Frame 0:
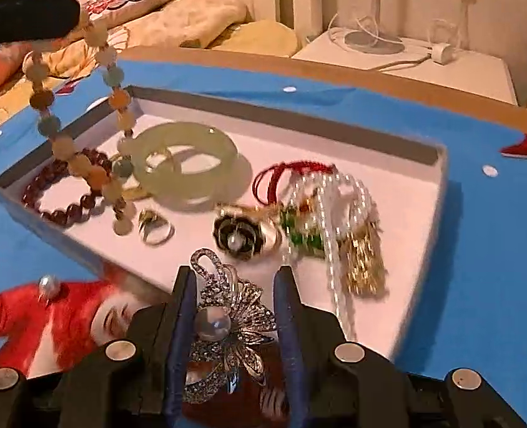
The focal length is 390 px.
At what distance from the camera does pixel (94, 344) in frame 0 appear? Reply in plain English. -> Its depth is about 18.2 centimetres.
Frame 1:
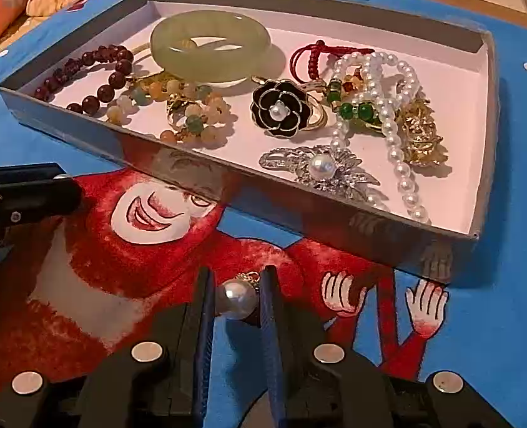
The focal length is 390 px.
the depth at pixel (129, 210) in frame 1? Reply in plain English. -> The camera is 17.1 centimetres from pixel (129, 210) in frame 1.
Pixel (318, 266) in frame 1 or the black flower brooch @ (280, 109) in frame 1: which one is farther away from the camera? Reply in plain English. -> The black flower brooch @ (280, 109) in frame 1 is further away.
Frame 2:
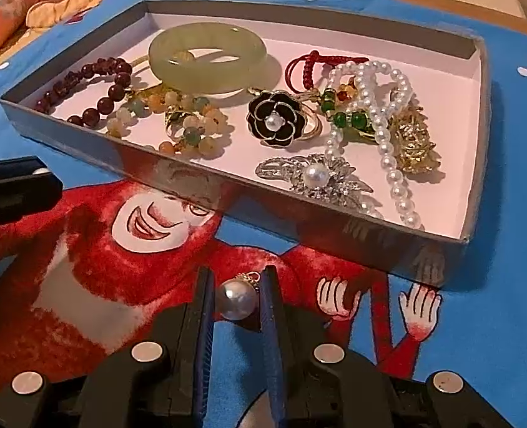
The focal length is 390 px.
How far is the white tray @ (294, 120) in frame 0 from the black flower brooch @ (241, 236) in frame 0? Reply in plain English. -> 11.8 centimetres or so.
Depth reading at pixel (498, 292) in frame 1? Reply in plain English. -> It's roughly 13.0 centimetres from the lens.
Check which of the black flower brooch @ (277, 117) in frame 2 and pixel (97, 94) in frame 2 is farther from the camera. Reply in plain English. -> Pixel (97, 94) in frame 2 is deeper.
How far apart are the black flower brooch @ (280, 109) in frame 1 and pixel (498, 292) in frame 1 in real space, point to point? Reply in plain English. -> Close to 12.7 centimetres.
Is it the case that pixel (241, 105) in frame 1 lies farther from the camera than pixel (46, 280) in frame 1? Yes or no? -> Yes.
